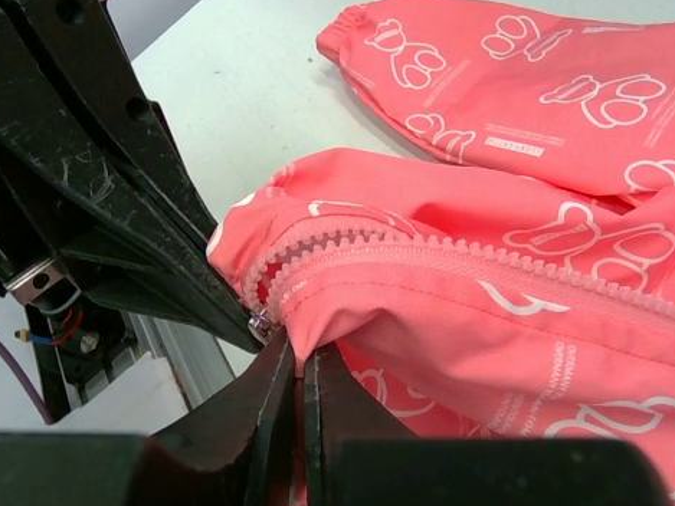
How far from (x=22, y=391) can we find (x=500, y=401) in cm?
48.9

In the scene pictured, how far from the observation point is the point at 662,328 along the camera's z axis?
5.48 inches

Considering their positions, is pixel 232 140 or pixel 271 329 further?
pixel 232 140

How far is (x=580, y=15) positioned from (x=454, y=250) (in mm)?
375

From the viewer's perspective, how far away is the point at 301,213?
6.03 inches

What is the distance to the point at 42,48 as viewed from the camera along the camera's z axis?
161 millimetres

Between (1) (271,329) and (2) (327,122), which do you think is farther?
(2) (327,122)

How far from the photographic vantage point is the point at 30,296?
20.6 cm

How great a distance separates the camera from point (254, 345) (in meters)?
0.175

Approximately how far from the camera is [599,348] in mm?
137

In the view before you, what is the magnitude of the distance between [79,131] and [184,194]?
3.5 centimetres

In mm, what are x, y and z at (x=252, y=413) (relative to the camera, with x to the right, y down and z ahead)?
(-13, 25, 85)

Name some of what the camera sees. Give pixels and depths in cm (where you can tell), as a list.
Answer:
- zipper teeth (513, 262)
- slider (256, 315): 16.3 cm

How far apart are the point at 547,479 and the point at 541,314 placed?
109 mm

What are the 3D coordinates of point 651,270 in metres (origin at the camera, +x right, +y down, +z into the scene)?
(0.130, 0.008, 0.234)

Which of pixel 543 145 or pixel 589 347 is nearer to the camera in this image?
pixel 589 347

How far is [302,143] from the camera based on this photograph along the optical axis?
490 millimetres

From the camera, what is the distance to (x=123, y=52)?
0.576ft
